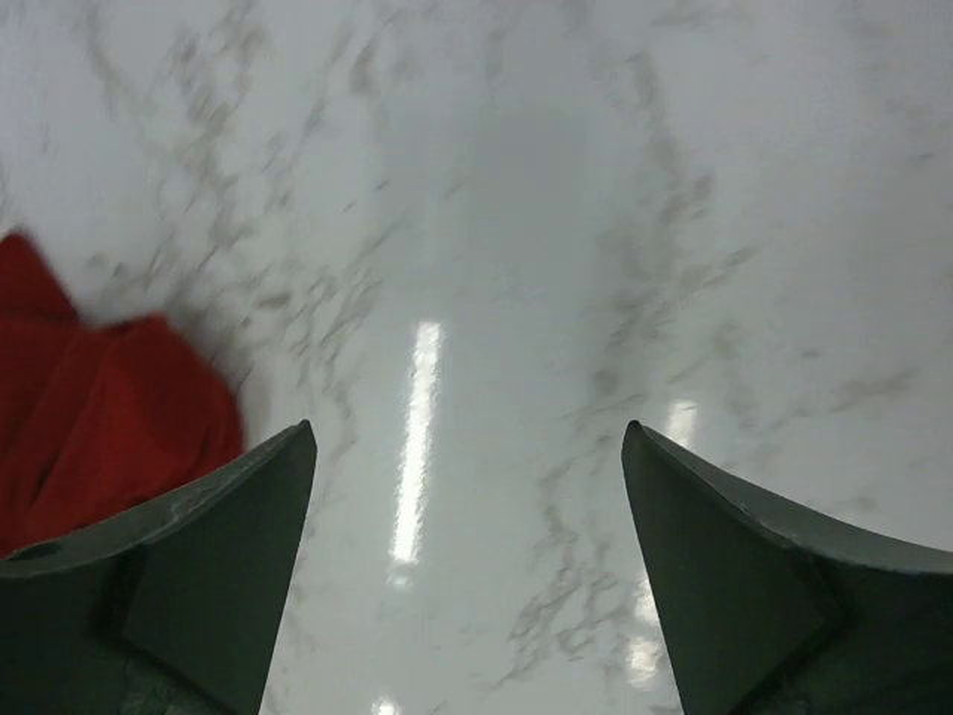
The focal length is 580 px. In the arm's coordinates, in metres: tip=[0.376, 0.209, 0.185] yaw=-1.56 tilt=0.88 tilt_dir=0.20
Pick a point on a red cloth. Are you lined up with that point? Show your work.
Red cloth: at (116, 416)
Where the gripper would land, going straight down: (539, 396)
Gap right in the picture ≈ -0.207 m
Gap up in the picture ≈ -0.007 m
Picture right, in the arm's axes = (cos(yaw), sin(yaw)) = (cos(-1.56), sin(-1.56)) = (0.011, -1.000)
Picture up, in the arm's axes = (-sin(yaw), cos(yaw)) = (1.000, 0.011)
Move = gap right * picture right + gap up * picture up = -0.207 * (0.011, -1.000) + (-0.007) * (1.000, 0.011) = (-0.009, 0.207) m
New position = tip + move = (0.376, 0.209) + (-0.009, 0.207) = (0.367, 0.416) m
Length of the move = sqrt((-0.009)^2 + 0.207^2) = 0.207 m
Lined up (within 0.02 m)? 0.207 >= 0.02, so no
